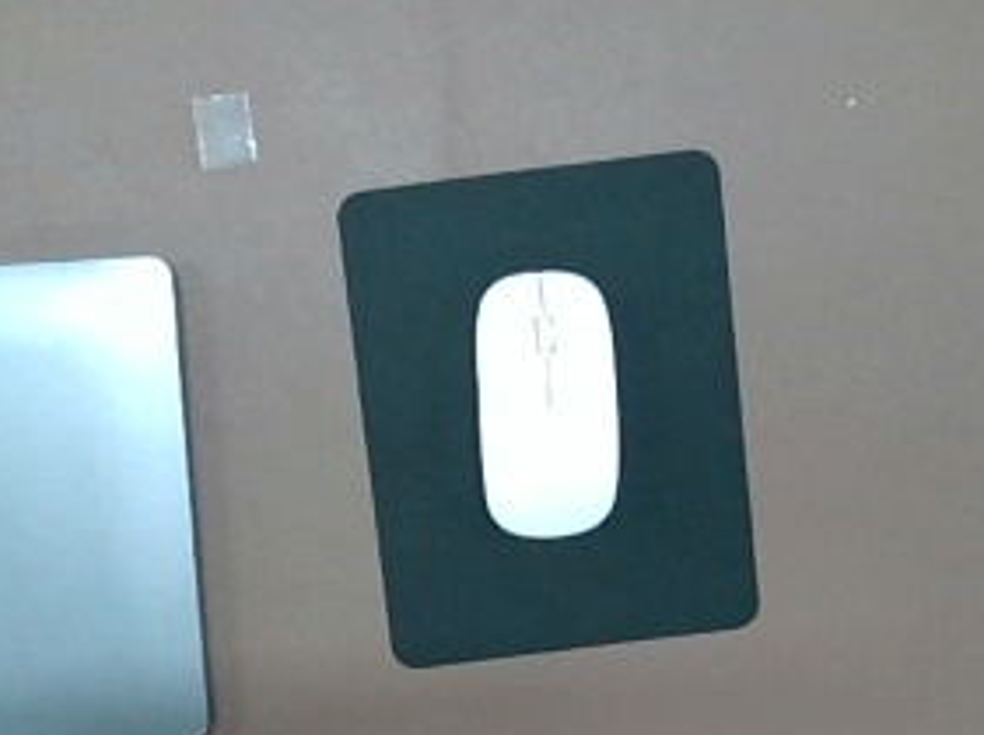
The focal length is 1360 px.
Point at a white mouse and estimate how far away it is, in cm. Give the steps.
Location: (541, 320)
Edges: (539, 270), (555, 536)
Span in the image = sqrt((555 - 539)**2 + (536 - 270)**2) = 266 px
Real span ~ 11.5 cm
Depth = focal length * real span / span in the image = 1360 * 11.5 / 266 = 58.8 cm
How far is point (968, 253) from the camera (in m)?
0.582
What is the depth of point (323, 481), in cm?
59.4
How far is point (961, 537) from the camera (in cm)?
59.8
